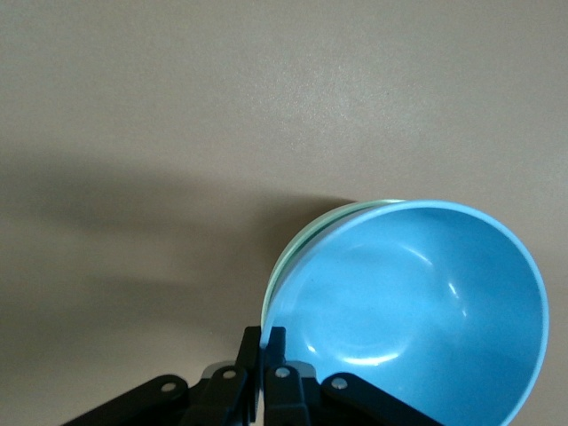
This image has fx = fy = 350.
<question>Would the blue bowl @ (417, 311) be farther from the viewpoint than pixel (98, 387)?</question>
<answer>No</answer>
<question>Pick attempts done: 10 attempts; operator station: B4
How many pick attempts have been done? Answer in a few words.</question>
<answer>10 attempts</answer>
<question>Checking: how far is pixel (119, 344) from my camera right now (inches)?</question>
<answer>8.9</answer>
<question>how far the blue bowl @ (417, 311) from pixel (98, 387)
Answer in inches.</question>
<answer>8.4</answer>
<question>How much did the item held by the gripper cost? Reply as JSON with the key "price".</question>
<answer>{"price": "can't tell from the photo"}</answer>
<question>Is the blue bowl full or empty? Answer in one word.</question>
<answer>Empty</answer>
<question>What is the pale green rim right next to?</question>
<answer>the blue bowl</answer>
